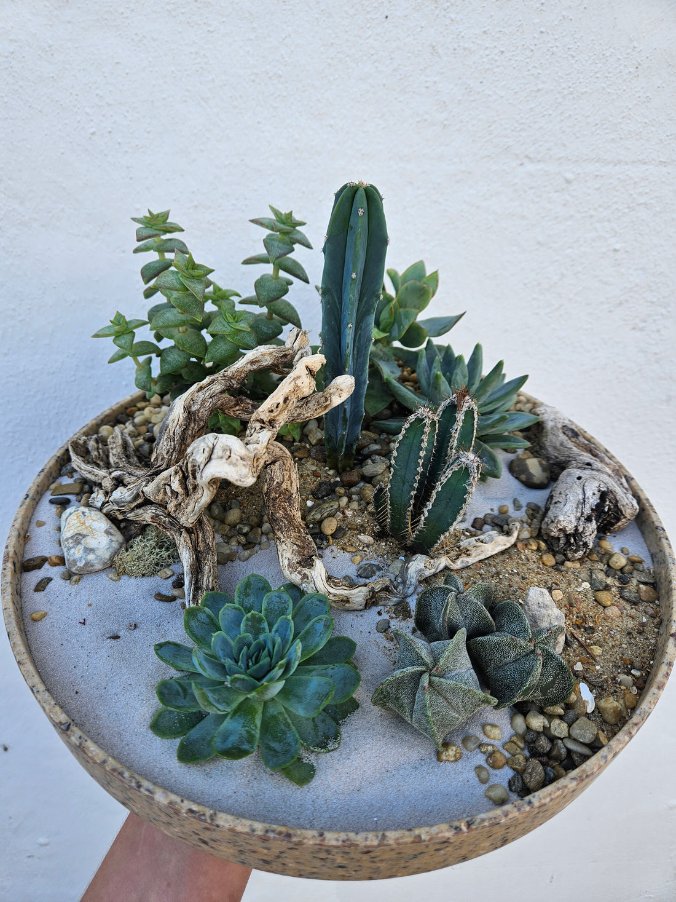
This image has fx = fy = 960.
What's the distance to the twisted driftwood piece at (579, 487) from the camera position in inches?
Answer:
19.3
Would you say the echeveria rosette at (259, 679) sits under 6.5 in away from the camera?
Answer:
no
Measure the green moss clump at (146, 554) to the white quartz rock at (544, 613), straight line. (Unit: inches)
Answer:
7.6
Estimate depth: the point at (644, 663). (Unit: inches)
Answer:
17.4
